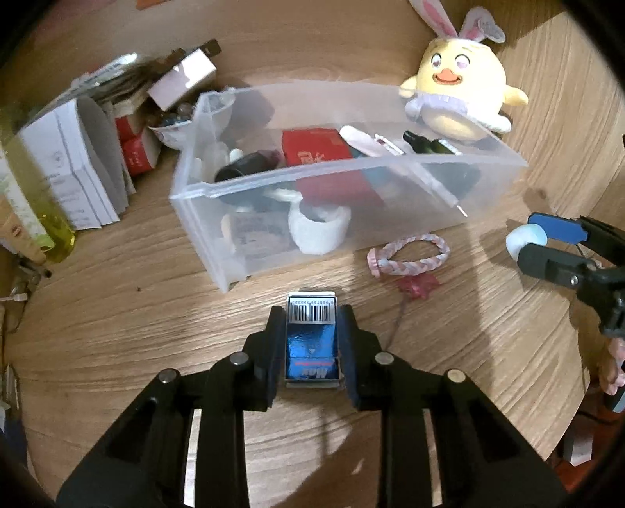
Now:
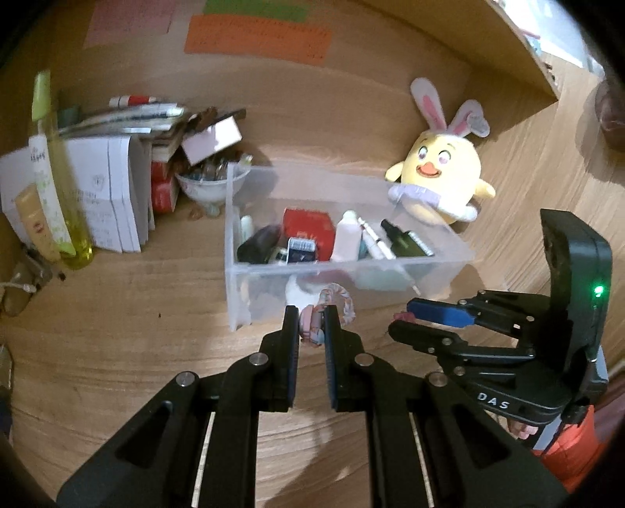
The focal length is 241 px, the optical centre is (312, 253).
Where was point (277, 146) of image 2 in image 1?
[264, 74]
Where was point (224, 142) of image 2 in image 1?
[195, 77]
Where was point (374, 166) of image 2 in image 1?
[383, 83]
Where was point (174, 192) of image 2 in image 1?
[153, 147]
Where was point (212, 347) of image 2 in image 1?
[198, 319]
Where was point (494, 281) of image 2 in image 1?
[540, 203]
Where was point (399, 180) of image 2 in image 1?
[414, 95]
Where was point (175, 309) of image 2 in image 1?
[154, 277]
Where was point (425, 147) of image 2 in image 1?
[438, 54]
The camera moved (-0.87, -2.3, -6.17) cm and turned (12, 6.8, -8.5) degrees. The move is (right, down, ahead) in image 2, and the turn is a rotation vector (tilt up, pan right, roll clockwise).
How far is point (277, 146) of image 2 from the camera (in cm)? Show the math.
Same point in image 1: (264, 74)
Lens distortion: too large to triangulate
Estimated depth ≈ 35.9 cm
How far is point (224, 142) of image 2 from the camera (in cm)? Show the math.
Same point in image 1: (195, 77)
Lens distortion: too large to triangulate
Estimated depth ≈ 25.9 cm
